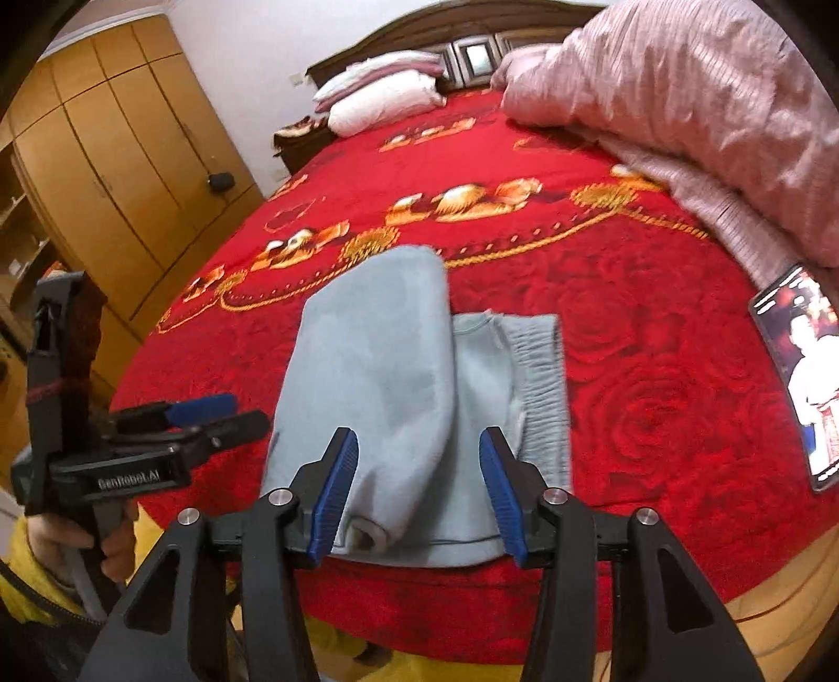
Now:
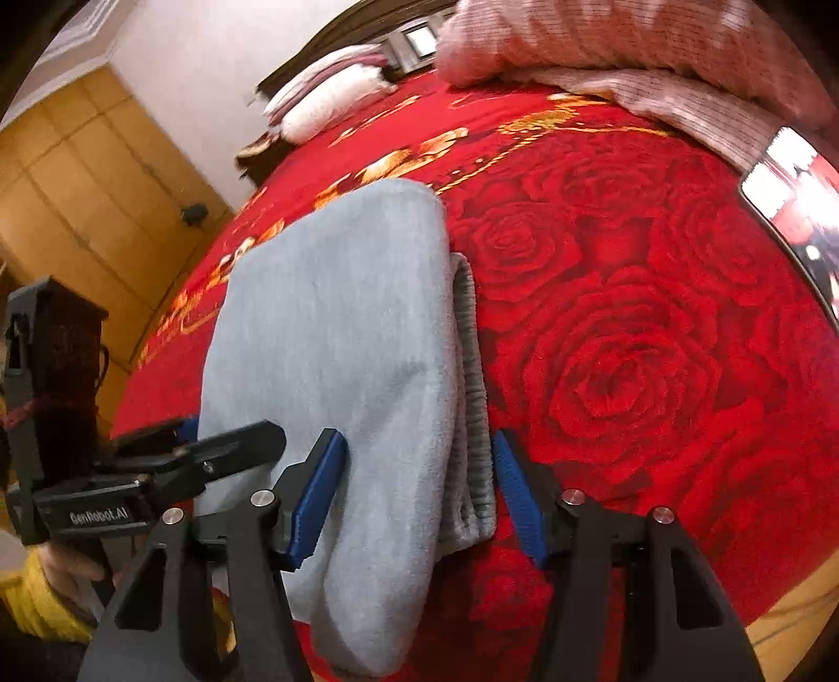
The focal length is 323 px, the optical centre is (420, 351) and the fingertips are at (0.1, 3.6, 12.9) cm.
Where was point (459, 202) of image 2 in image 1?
[544, 265]
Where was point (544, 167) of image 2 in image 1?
[611, 251]
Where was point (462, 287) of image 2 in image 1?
[554, 343]
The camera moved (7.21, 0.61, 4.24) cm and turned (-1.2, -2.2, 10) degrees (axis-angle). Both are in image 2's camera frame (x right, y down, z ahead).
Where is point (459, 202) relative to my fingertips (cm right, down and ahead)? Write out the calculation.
Same point in image 1: (544, 265)
Lens distortion: too large to triangulate
Estimated depth ≈ 20.5 cm
Right of the camera ≈ 2.7 cm
Down from the camera ≈ -10.2 cm
From the fingertips = (right, down, depth) - fingertips = (2.7, -10.2, 20.5) - (0.1, 3.6, 12.9) = (2.6, -13.8, 7.6) cm
Between the fingers? no
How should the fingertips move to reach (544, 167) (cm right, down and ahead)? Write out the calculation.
Same point in image 1: (611, 251)
Lens distortion: too large to triangulate
Estimated depth ≈ 18.7 cm
Right of the camera ≈ 8.6 cm
Down from the camera ≈ -12.8 cm
From the fingertips = (right, down, depth) - fingertips = (8.6, -12.8, 18.7) - (0.1, 3.6, 12.9) = (8.5, -16.4, 5.8) cm
Between the fingers? no
